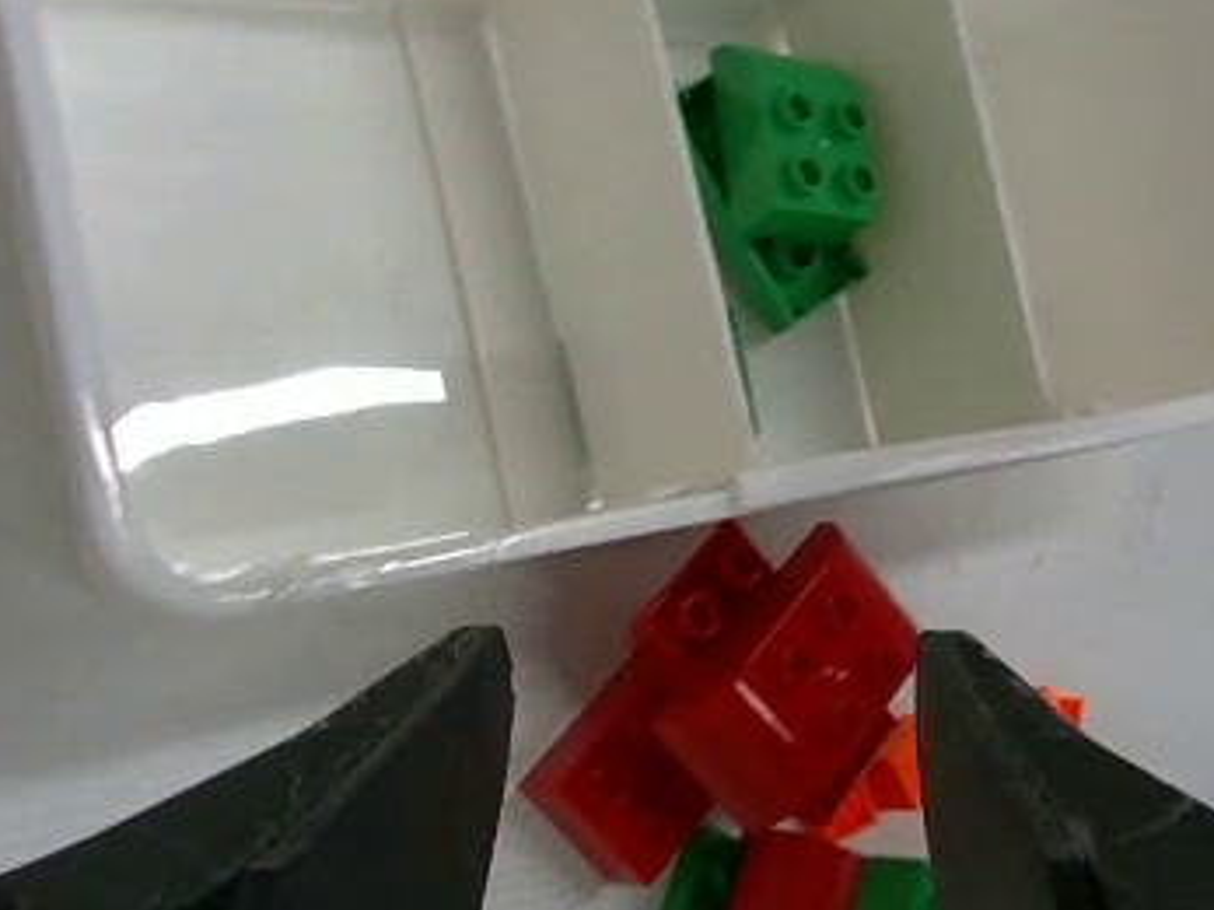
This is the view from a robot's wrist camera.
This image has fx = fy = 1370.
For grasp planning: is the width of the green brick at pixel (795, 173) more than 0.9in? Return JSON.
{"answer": true}
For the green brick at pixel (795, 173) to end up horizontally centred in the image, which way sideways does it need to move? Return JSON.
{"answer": "left"}
